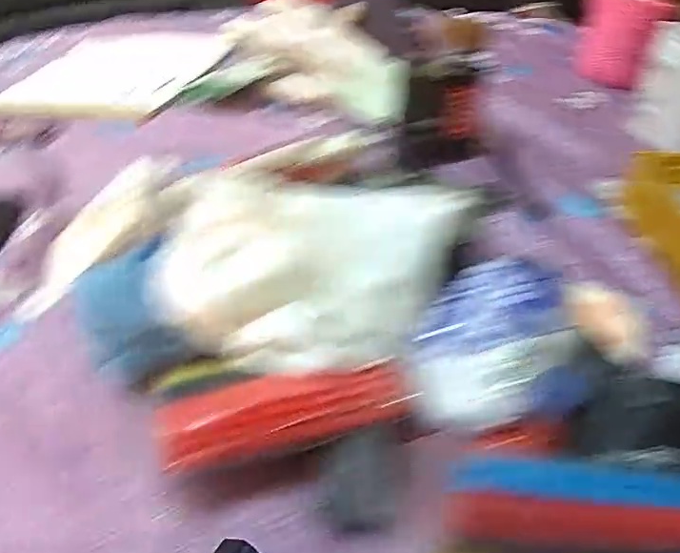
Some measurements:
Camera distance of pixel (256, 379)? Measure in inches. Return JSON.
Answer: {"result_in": 7.7}
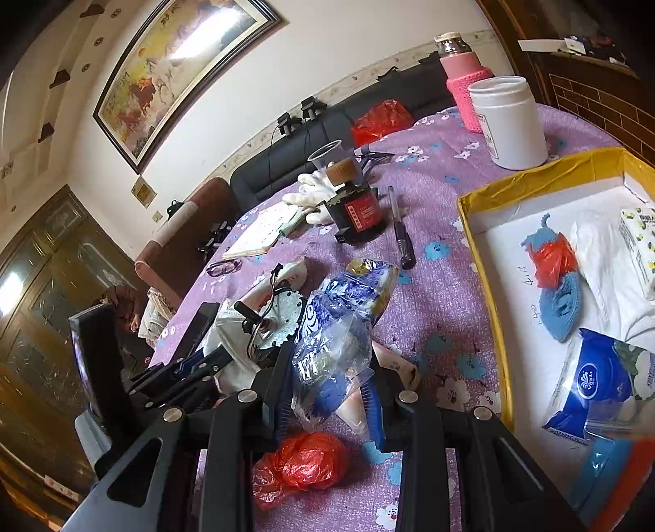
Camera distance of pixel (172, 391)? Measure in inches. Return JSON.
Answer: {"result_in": 6.1}
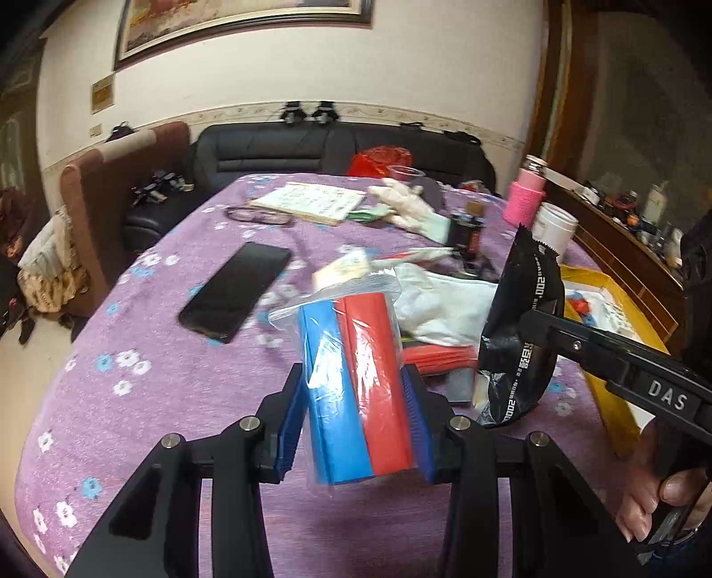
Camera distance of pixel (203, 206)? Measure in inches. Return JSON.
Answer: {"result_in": 19.4}
